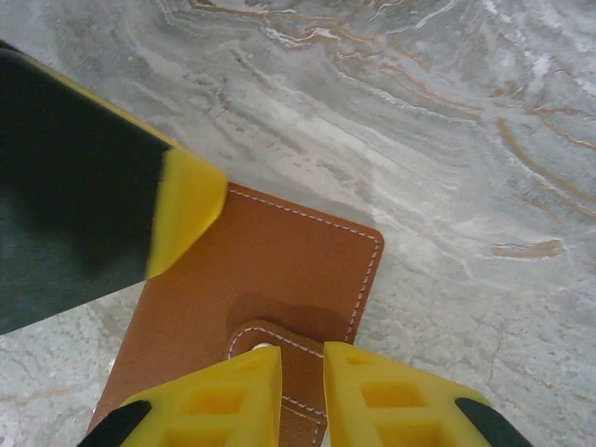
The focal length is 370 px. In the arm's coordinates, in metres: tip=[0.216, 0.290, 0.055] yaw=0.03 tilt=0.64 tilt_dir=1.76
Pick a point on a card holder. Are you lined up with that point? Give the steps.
Card holder: pixel (279, 271)
Spot straight below the gripper: (313, 345)
Gap right in the picture ≈ -0.011 m
Gap up in the picture ≈ 0.024 m
Picture right, in the arm's axes = (cos(yaw), sin(yaw)) = (cos(0.03), sin(0.03)) = (1.000, 0.030)
Picture up, in the arm's axes = (-sin(yaw), cos(yaw)) = (-0.030, 1.000)
Move = gap right * picture right + gap up * picture up = -0.011 * (1.000, 0.030) + 0.024 * (-0.030, 1.000) = (-0.012, 0.024) m
Goal = tip + move = (0.216, 0.290) + (-0.012, 0.024) = (0.204, 0.314) m
Length of the move = sqrt((-0.012)^2 + 0.024^2) = 0.027 m
Lined up (within 0.02 m)? 0.027 >= 0.02, so no
